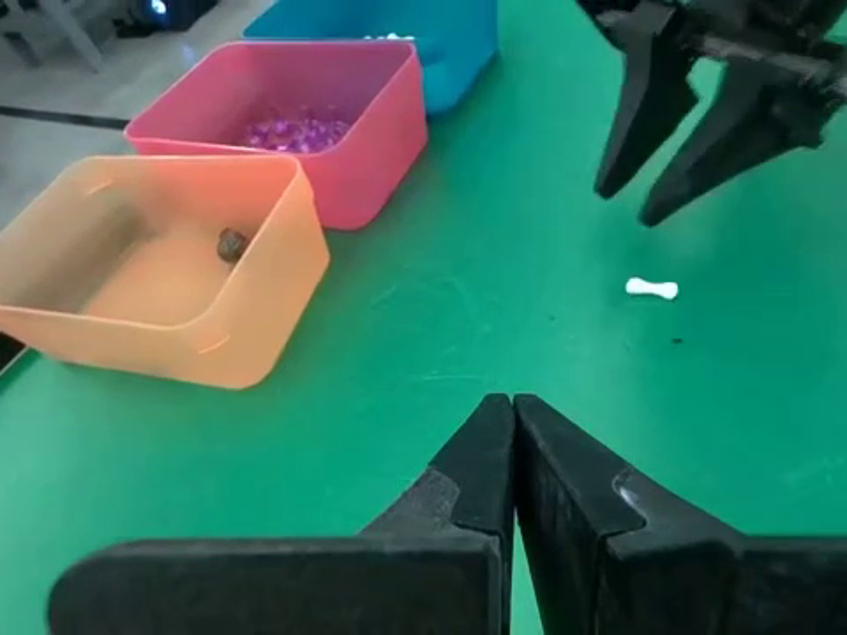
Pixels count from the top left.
remaining stroke from the fingertips to the orange bin at (145, 265) (millimeters)	305
the orange bin at (145, 265) lateral offset from the gripper axis (millimeters; positive means right)	-240
